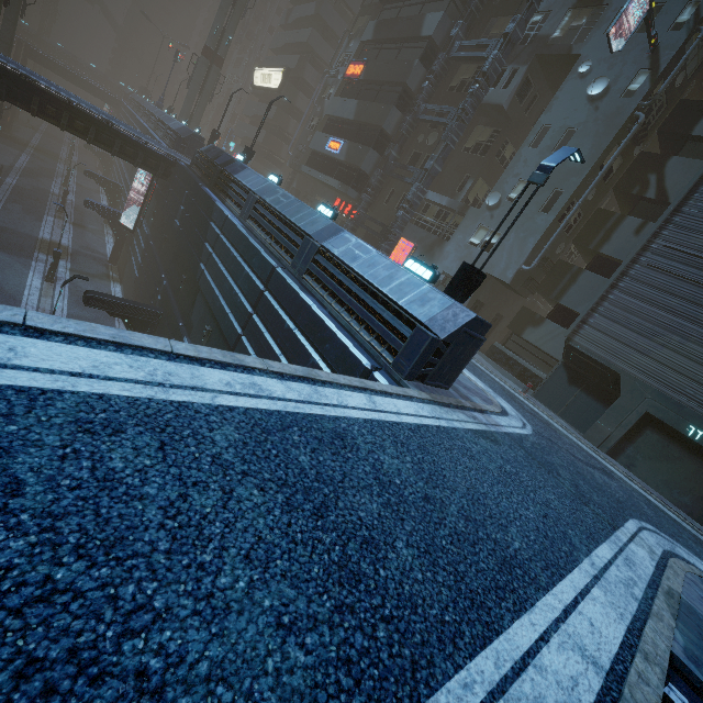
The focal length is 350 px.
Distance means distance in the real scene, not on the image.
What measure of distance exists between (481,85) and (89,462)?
27004 millimetres

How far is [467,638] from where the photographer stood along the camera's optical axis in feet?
9.12

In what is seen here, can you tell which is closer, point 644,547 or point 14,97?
point 644,547

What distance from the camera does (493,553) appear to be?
3984 millimetres

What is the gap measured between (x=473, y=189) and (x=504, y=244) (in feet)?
23.0

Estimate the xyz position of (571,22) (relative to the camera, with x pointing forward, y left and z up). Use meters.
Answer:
(19.70, -12.35, 18.44)

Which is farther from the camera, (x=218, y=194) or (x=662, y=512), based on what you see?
(x=218, y=194)

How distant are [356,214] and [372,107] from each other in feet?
26.0

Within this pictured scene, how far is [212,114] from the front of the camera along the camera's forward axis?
71.1 meters

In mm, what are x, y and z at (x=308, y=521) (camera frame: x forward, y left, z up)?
(2934, 362, -1416)

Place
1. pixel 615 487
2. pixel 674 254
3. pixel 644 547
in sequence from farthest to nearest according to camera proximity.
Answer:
pixel 674 254 > pixel 615 487 > pixel 644 547

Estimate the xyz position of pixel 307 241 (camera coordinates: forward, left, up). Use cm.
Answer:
(1171, 148, 368)

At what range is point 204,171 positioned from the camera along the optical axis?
69.4 ft

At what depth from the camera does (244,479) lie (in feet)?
9.68

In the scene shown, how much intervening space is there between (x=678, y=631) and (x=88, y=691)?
22.4 feet

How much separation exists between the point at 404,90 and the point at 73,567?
30.5m

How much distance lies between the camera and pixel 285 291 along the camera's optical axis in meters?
11.2

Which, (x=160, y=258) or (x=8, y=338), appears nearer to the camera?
(x=8, y=338)

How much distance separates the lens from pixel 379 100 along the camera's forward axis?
2617 cm

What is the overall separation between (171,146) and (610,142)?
31338 millimetres

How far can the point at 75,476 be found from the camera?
2.23m

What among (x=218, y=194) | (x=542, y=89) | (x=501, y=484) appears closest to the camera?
(x=501, y=484)

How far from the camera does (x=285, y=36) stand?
45.6 m
